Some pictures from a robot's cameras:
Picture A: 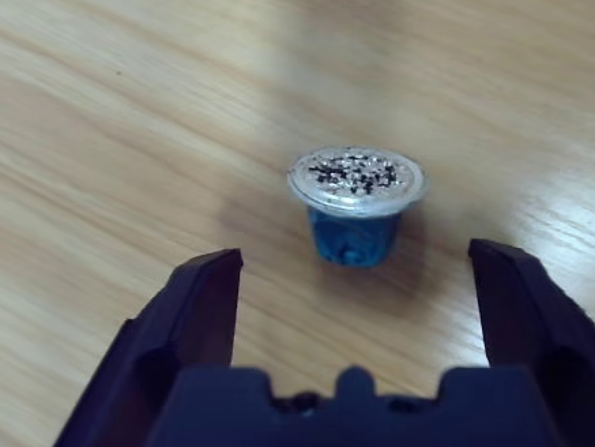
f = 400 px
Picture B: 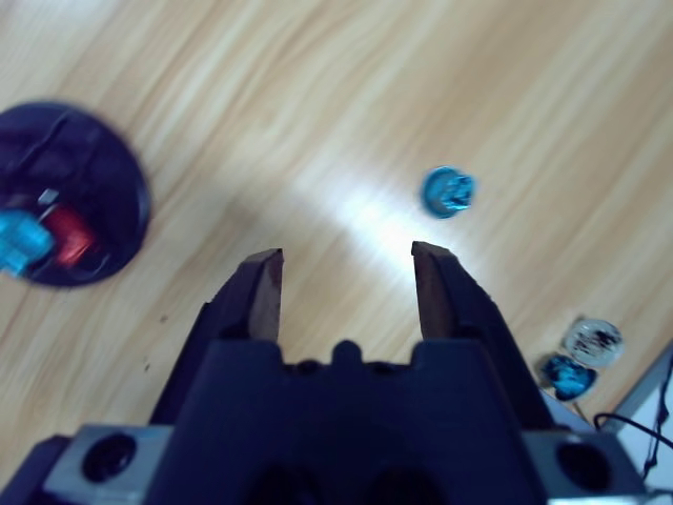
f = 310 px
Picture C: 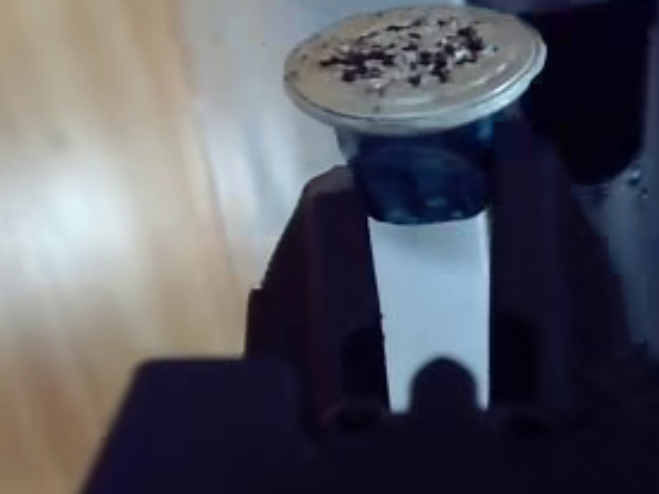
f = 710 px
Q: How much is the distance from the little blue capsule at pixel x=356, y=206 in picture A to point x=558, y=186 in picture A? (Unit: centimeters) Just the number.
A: 5.7
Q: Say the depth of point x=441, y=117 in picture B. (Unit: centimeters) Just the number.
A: 21.0
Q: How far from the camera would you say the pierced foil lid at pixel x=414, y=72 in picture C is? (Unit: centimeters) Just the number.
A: 9.6
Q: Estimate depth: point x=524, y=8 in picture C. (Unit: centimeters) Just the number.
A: 12.0
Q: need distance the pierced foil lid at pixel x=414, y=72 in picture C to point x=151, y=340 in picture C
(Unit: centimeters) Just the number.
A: 28.7
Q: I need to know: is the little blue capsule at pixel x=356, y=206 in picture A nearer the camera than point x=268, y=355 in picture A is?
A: yes
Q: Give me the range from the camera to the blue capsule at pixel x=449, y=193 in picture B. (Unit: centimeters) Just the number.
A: 19.8
